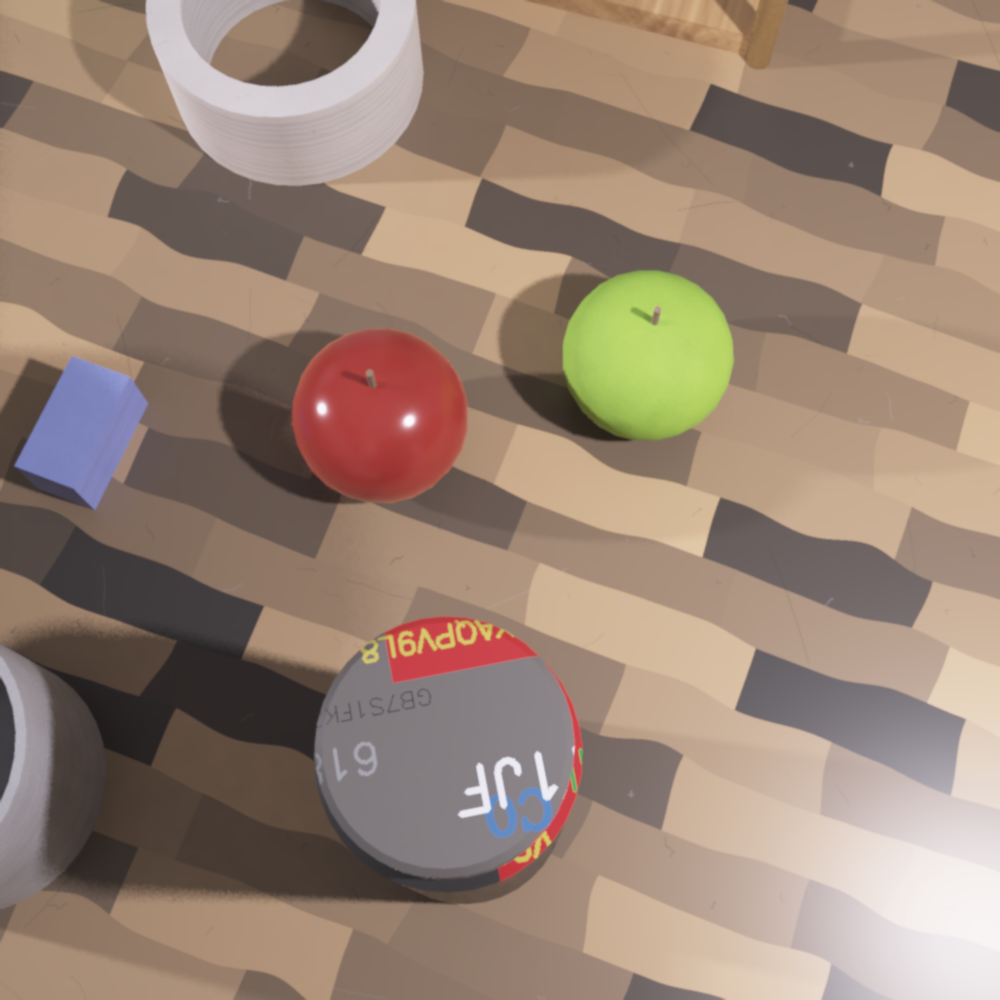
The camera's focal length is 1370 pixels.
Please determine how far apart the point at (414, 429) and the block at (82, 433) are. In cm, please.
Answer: 12.4 centimetres.
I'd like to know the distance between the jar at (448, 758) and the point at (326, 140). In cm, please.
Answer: 28.4 centimetres.
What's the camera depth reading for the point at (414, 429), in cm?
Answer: 45.9 centimetres.
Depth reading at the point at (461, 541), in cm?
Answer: 50.0 centimetres.
